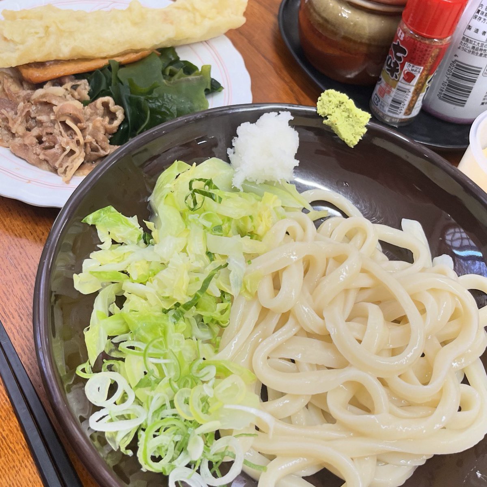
Between the spot at column 150, row 328 and the shredded cabbage at column 175, row 319, the distance is 1.4 cm.
In camera coordinates, the shredded cabbage at column 175, row 319 has a depth of 30.9 cm.
From the viewpoint of this photo, the spot at column 150, row 328 is 30.1 cm away.
The camera is separated from the spot at column 74, row 353 by 29.1 cm.
The picture puts the spot at column 198, row 241 at a depth of 32.9 cm.
Straight-line distance, the spot at column 74, row 353 to the spot at column 184, row 332: 5.1 cm.
From where the picture was taken, the spot at column 184, row 332 is about 30.9 cm away.
